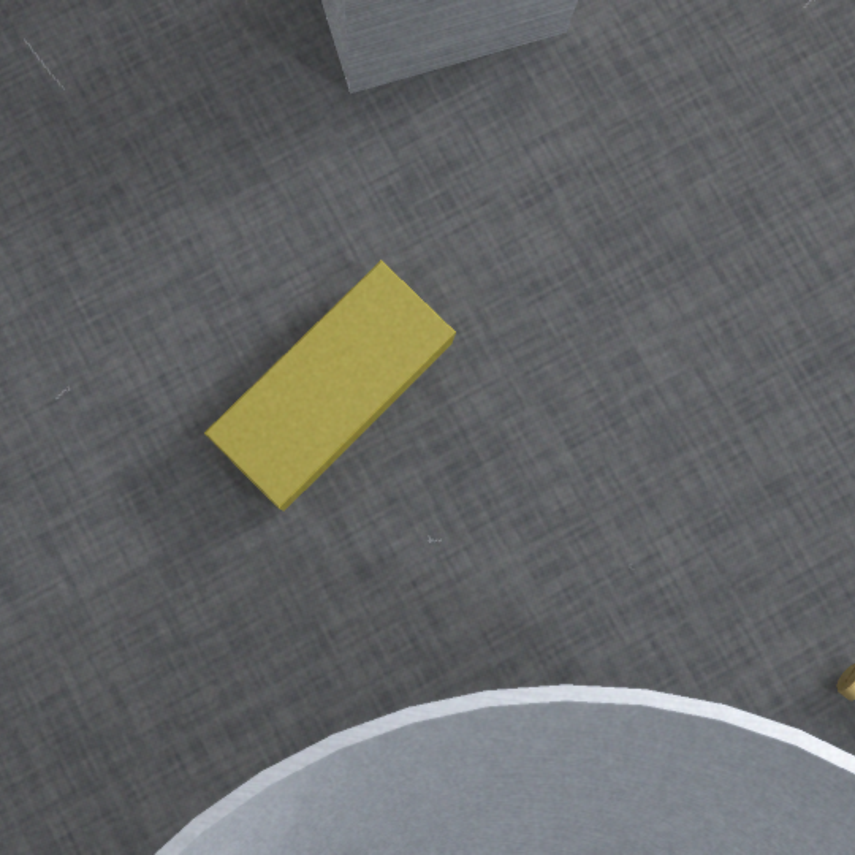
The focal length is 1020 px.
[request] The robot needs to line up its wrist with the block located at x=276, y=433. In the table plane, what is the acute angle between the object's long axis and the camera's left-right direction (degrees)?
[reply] 46
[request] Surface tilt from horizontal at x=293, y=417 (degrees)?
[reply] 0
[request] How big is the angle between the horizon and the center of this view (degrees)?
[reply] 82
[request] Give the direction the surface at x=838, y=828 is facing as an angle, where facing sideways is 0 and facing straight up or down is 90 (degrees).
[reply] 28
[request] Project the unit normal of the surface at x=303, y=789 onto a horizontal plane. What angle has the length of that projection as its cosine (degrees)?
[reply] 25
